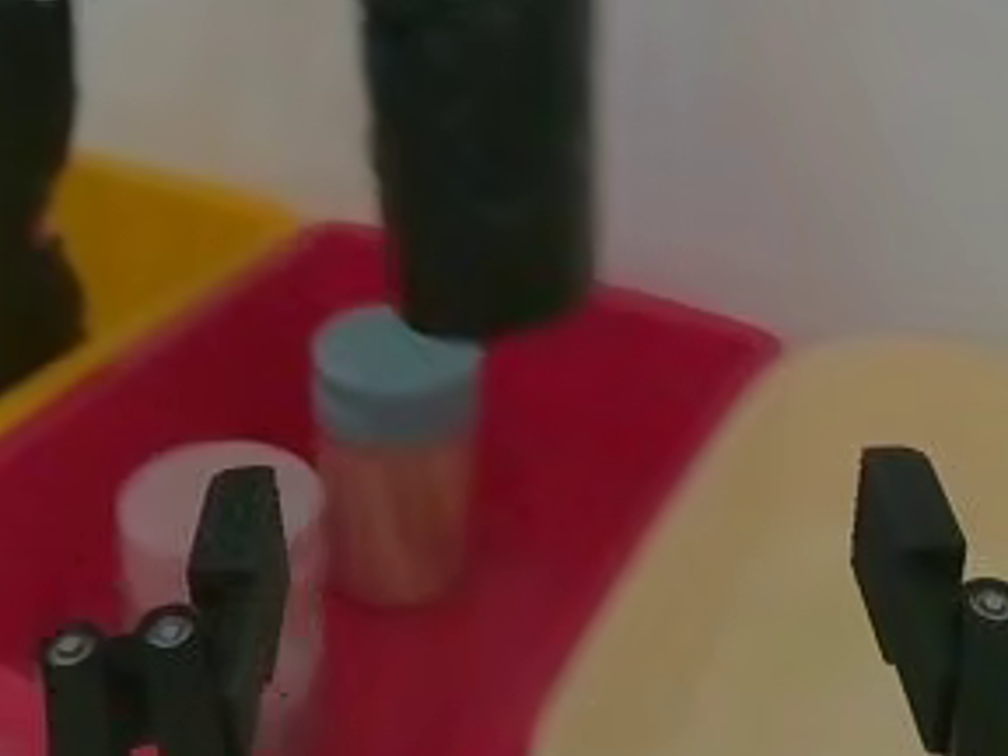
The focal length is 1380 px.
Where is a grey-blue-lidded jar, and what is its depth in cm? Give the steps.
Pixel: (390, 390)
Opposite edges: (320, 455), (474, 455)
Span in the image = 474 - 320 = 154 px
Actual span ~ 4.7 cm
Depth = focal length * actual span / span in the image = 1380 * 4.7 / 154 = 42.1 cm
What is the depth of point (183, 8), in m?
0.591
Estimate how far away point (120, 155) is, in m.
0.626
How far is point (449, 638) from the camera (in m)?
0.419
